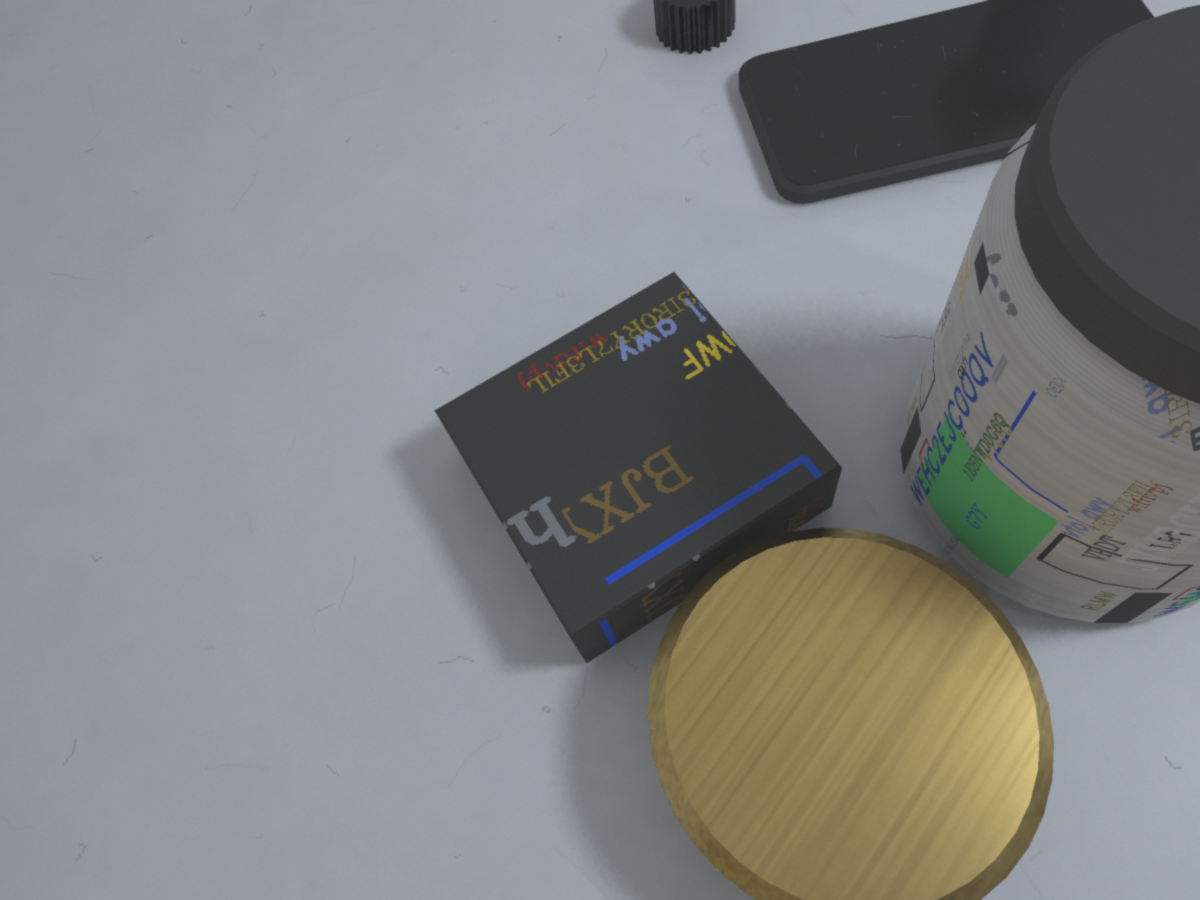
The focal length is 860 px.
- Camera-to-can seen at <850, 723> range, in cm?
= 18.2
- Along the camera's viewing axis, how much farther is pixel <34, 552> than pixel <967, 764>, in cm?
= 9.3
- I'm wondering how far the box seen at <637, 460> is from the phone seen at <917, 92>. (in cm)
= 17.3
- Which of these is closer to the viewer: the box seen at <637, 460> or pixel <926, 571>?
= pixel <926, 571>
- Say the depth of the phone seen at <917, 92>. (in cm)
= 29.4
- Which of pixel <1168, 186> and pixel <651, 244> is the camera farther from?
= pixel <651, 244>
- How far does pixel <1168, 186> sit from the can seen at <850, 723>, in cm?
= 11.6
